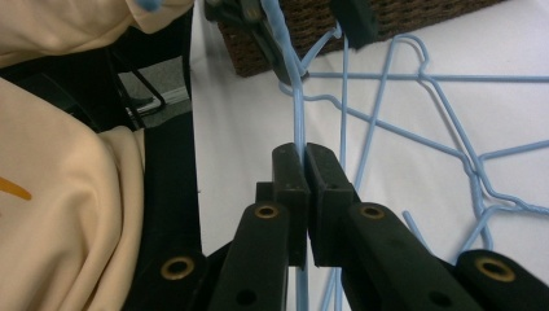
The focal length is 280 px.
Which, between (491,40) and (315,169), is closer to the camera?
(315,169)

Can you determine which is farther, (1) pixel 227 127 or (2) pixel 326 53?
(2) pixel 326 53

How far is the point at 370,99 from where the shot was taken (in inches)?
11.98

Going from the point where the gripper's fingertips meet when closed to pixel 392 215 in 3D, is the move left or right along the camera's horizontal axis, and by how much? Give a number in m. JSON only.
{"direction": "right", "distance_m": 0.021}

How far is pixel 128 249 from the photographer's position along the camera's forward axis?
11.96 inches

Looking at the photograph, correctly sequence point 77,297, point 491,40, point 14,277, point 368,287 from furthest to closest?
point 491,40 → point 77,297 → point 14,277 → point 368,287

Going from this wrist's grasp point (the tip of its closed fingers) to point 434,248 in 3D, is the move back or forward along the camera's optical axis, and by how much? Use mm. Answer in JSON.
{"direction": "forward", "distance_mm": 100}

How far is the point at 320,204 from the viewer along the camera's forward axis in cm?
7.6

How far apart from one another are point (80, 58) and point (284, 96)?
34.0 cm

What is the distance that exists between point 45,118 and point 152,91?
1013 millimetres

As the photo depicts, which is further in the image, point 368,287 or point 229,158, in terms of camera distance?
point 229,158

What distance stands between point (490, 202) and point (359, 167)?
0.341 ft

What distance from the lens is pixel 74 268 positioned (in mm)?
277

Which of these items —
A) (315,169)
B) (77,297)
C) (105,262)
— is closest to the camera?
(315,169)

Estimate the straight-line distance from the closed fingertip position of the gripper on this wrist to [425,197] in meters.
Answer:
0.172

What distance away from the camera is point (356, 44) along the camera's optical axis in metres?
0.184

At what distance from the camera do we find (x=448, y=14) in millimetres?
338

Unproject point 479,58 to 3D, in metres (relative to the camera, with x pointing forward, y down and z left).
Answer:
(0.303, -0.104, -0.223)

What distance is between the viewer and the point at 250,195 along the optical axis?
0.892 feet

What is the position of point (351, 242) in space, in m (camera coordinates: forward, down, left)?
(0.069, 0.021, -0.019)

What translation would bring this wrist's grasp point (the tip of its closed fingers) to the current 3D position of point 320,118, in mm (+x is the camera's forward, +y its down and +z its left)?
(193, -46, -41)

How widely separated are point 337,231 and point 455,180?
210 millimetres

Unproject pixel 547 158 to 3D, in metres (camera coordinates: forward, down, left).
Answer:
(0.231, 0.003, -0.225)

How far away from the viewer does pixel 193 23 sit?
0.462 metres

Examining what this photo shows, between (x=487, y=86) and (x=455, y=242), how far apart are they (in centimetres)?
17.2

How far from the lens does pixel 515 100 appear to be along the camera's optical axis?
266 mm

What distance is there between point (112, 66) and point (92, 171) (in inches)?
10.03
